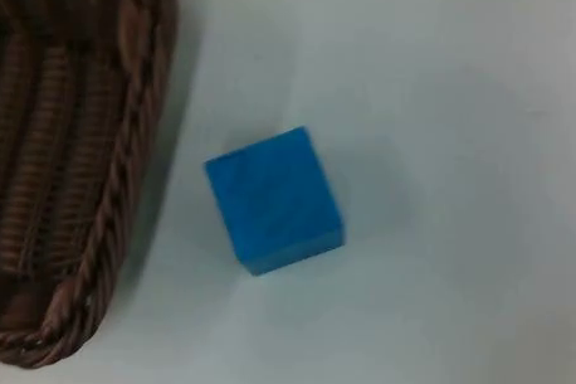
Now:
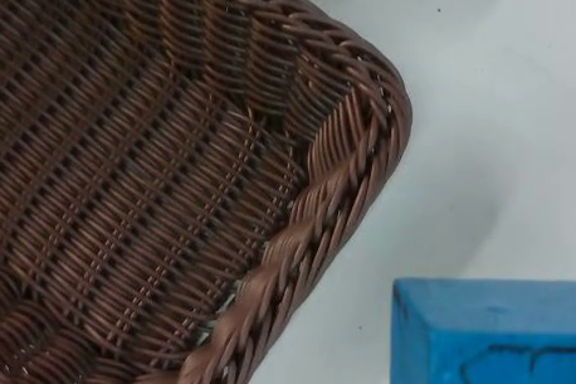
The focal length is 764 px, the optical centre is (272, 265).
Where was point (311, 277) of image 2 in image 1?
[144, 144]
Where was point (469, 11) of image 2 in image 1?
out of view
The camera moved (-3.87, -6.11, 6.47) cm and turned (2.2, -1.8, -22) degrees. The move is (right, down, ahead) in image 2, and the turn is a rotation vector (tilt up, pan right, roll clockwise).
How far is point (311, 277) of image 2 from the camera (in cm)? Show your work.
Match in image 1: (144, 144)
Lens distortion: small
Corrected for the turn = (144, 144) rotated by (-2.2, 1.8, 22) degrees = (217, 139)
Parallax in y = 139 - 277 = -138 px
Pixels from centre = 139 - 265 = -126 px
Depth = (focal length * move down - pixels from centre * move ahead) / parallax = (764 * (-6.11) - (-126) * 6.47) / (-138) = (-4668.04 - (-815.22)) / (-138) = -3852.82 / (-138) = 27.9 cm
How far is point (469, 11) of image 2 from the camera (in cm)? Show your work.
Match in image 1: out of view, so can't triangulate
Depth ~ 36.8 cm
